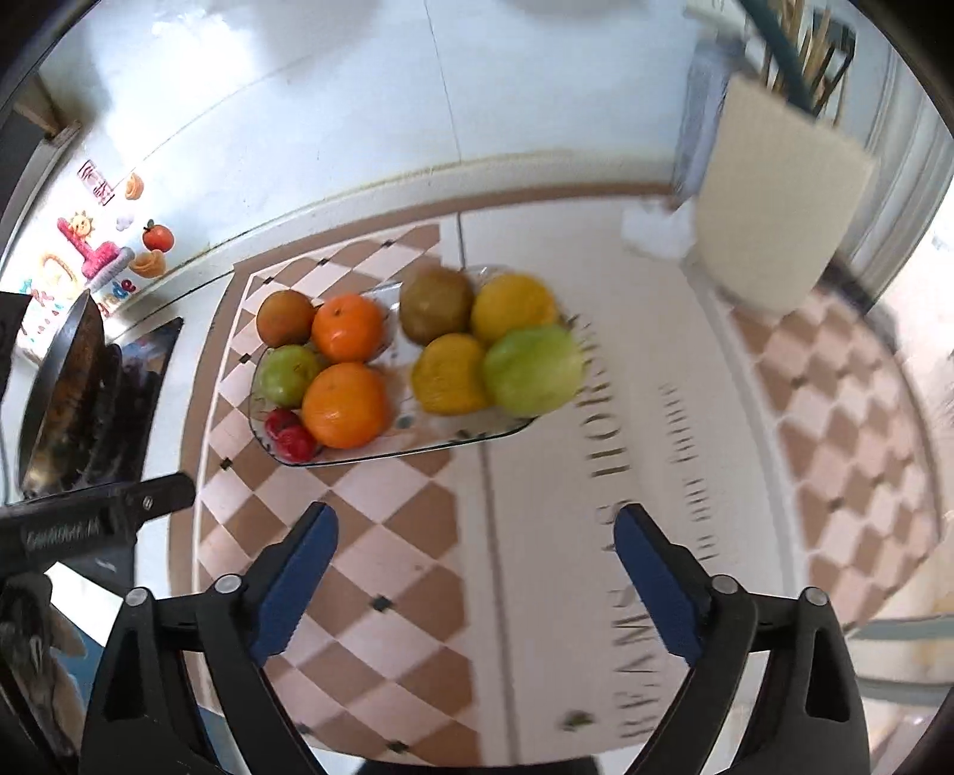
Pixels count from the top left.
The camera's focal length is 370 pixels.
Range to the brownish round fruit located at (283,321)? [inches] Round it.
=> 11 in.
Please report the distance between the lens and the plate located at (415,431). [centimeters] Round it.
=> 27 cm.
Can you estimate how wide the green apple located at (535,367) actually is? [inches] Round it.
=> 2 in.
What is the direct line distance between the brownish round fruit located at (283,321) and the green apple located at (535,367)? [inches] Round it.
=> 8 in.
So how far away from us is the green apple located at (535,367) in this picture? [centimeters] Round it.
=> 20 cm.
